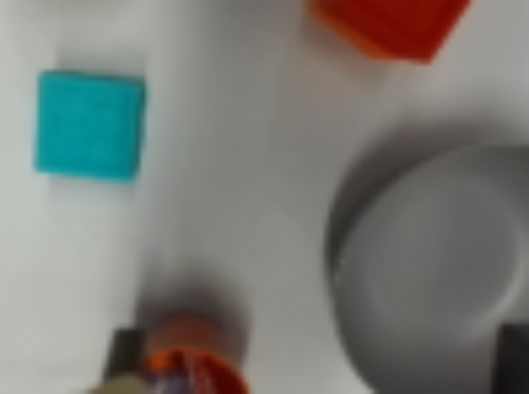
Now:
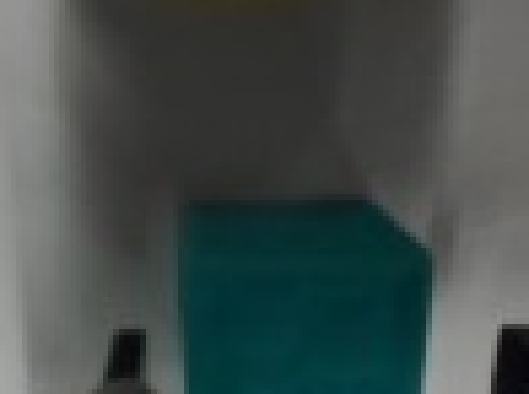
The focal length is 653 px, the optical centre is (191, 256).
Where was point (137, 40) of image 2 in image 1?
out of view
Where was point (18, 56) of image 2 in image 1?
out of view
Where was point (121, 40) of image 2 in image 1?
out of view
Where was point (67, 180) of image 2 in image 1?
[7, 52]
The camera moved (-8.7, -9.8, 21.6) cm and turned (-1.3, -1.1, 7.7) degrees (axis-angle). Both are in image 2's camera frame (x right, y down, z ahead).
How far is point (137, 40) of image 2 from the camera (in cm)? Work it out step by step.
In image 1: out of view, so can't triangulate
Estimated depth ≈ 17.5 cm
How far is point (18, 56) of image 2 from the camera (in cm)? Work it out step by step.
In image 1: out of view, so can't triangulate
Estimated depth ≈ 17.6 cm
